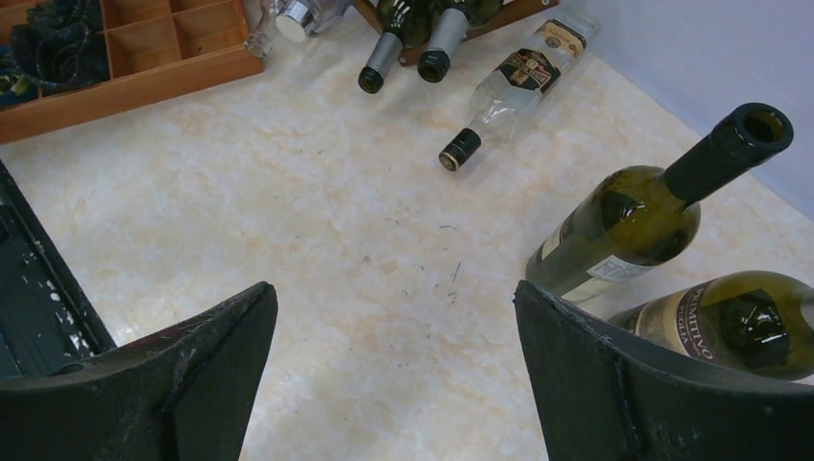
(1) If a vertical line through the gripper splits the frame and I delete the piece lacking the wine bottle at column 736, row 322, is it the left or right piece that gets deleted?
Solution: left
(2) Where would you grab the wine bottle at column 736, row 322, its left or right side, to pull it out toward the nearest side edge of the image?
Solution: right
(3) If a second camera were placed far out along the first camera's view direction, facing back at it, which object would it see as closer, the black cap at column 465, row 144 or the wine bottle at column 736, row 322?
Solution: the black cap
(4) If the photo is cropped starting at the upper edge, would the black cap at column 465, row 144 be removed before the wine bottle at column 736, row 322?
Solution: yes
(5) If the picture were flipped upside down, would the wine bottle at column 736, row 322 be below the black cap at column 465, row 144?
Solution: no
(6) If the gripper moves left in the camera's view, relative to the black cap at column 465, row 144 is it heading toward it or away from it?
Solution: away from it
